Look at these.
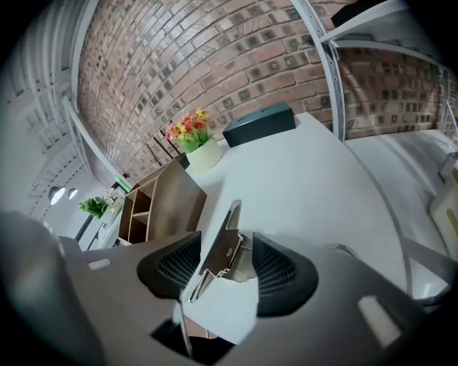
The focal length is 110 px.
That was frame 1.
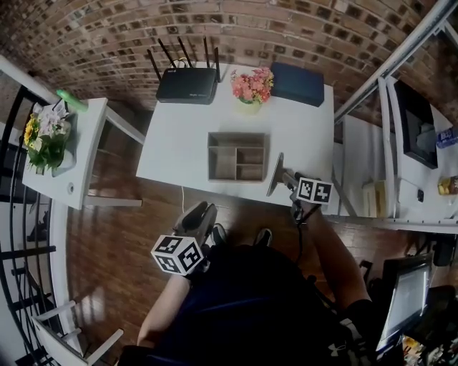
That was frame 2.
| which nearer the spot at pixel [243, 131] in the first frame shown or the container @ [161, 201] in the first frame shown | The container @ [161, 201] in the first frame shown. |
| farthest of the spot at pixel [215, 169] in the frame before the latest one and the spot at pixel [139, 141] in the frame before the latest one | The spot at pixel [139, 141] in the frame before the latest one. |
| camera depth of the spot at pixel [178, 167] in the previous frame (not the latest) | 7.9 in. |
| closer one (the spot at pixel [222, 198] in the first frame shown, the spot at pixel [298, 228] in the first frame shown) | The spot at pixel [298, 228] in the first frame shown. |
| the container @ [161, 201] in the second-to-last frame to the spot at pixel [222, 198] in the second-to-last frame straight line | 4.5 in. |
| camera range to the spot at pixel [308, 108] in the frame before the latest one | 12.7 in. |
